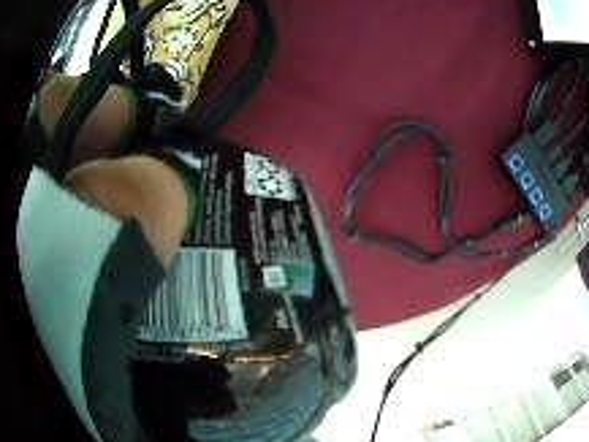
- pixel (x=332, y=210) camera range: 0.190 m
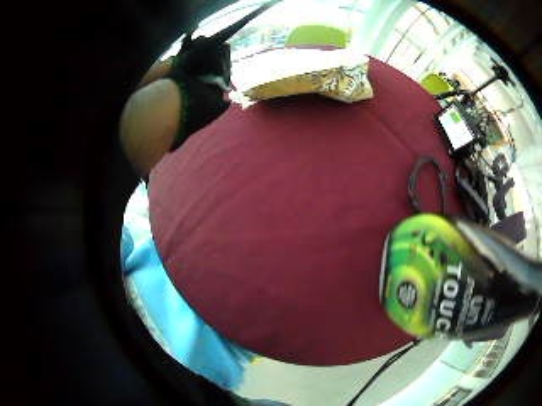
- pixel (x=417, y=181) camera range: 0.174 m
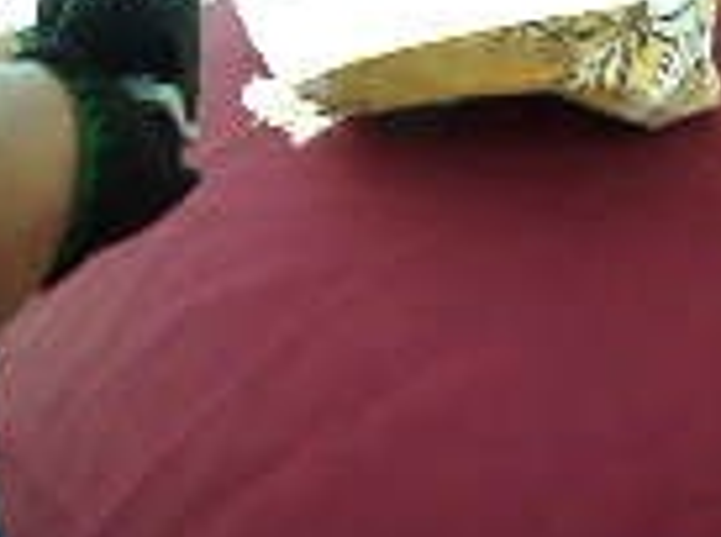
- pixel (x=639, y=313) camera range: 0.123 m
